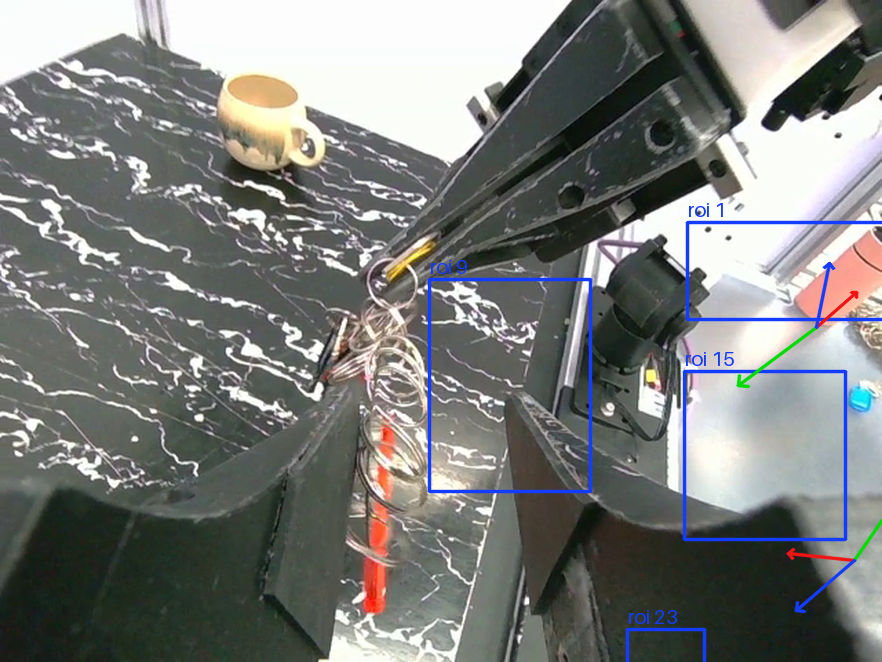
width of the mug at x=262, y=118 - 0.097 meters.
